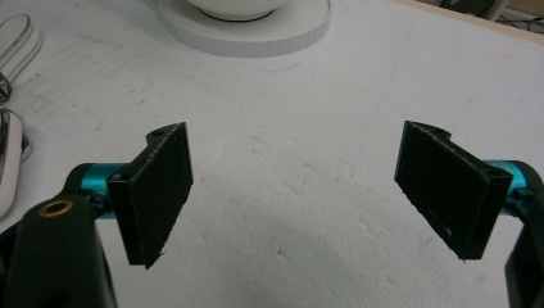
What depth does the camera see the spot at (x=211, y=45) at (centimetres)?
23.0 centimetres.
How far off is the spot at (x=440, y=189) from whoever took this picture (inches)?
3.3 inches or so.
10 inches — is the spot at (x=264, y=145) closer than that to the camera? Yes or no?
Yes
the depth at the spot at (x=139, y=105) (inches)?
It's 7.5 inches away.
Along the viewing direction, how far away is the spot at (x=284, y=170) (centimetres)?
That's 16.4 centimetres.
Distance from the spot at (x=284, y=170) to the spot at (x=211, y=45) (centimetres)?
Close to 13.2 centimetres.
